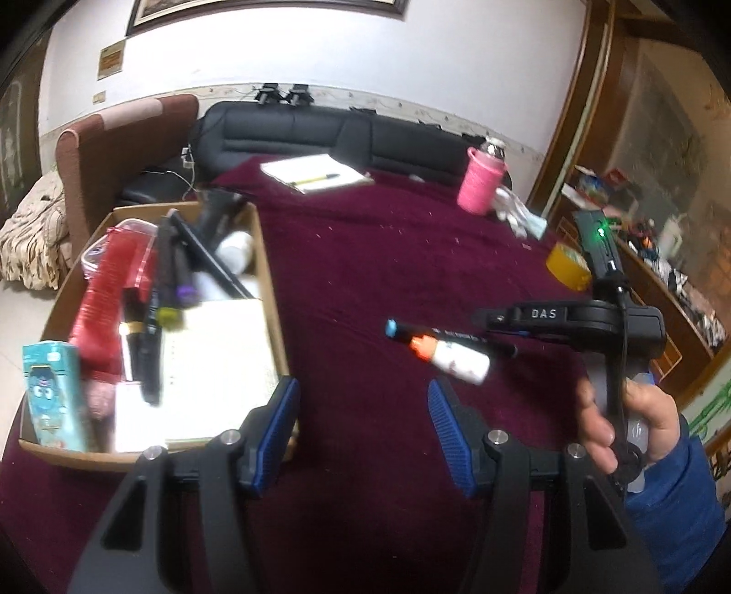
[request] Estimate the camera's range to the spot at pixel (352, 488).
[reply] 152 mm
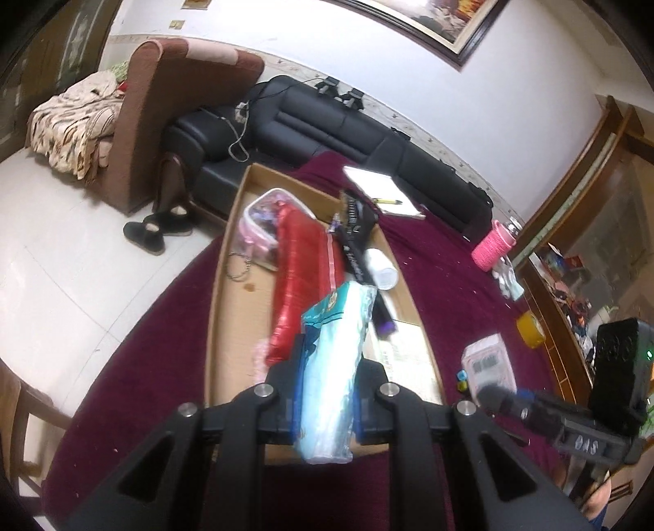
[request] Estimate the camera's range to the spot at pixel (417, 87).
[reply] 1243 mm
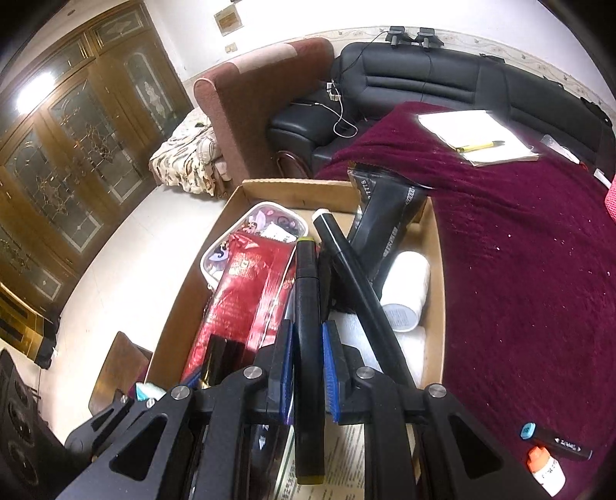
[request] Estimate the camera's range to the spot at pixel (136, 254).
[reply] 1683 mm
